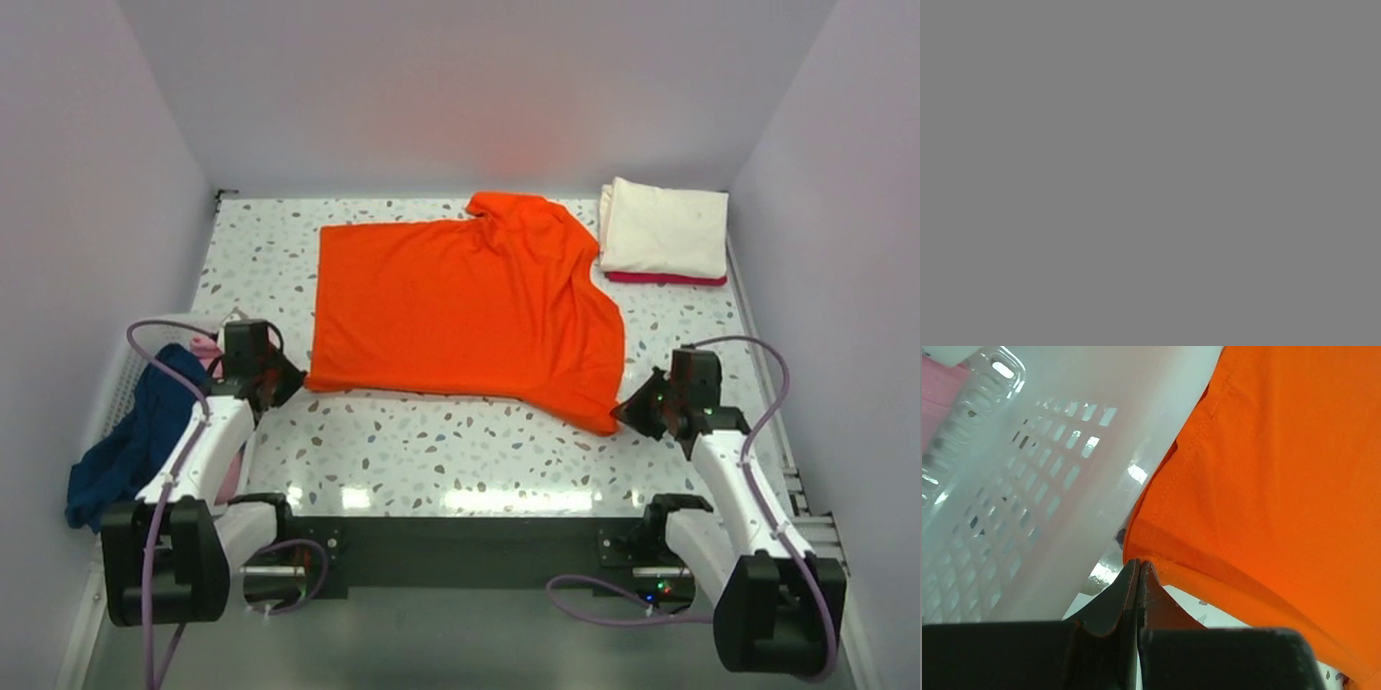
Input: what depth is the white slatted basket seen at (1030, 483) at
Output: ~104 millimeters
Input: The point at (1010, 602) closer than 200 millimeters to the lens? Answer yes or no.
Output: yes
Input: How far into the scene is the point at (1272, 463), counting from the camera?
Output: ~225 millimeters
Input: Tell me how far into the scene the point at (1230, 659) sits, measured from the camera.
Output: ~31 millimeters
Input: How far from the camera would you say the point at (1199, 426) is?
Output: ~193 millimeters
Input: Tell me which of the point at (974, 390) and the point at (961, 644) is more distant from the lens.
Output: the point at (974, 390)
